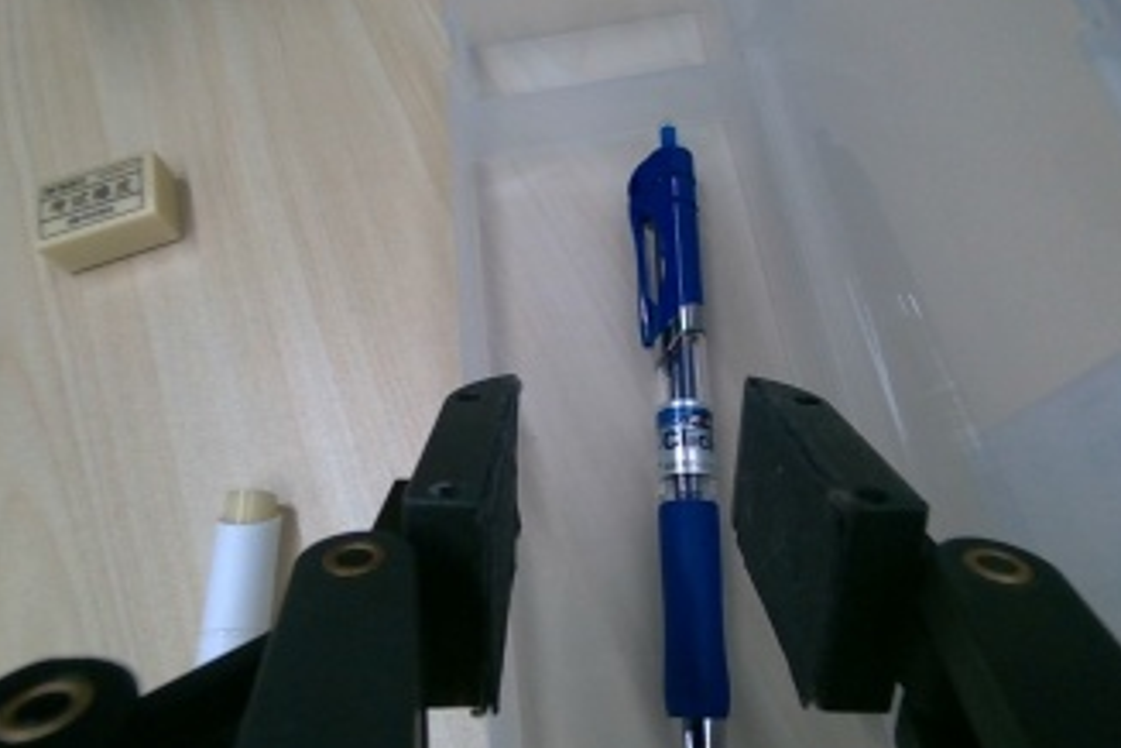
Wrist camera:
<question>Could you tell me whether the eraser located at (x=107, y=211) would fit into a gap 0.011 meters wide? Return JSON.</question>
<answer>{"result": false}</answer>
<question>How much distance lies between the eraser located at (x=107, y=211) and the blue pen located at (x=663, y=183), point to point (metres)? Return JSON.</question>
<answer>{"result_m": 0.139}</answer>
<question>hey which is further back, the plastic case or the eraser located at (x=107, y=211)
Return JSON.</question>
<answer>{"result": "eraser"}</answer>
